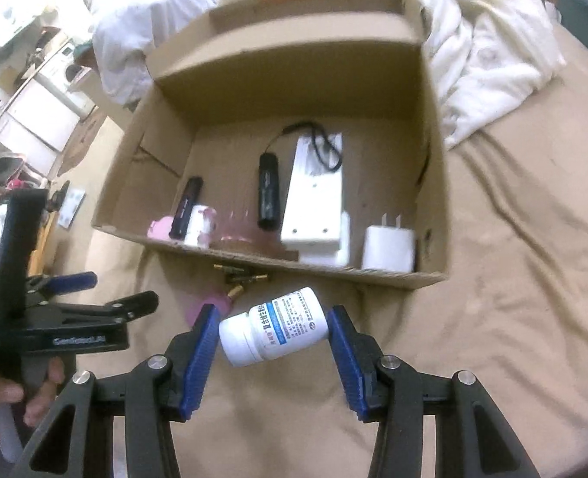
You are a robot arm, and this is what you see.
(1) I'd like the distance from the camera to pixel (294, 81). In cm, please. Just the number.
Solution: 22.6
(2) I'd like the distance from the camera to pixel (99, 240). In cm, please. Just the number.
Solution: 32.3
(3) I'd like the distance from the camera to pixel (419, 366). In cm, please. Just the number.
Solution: 17.2
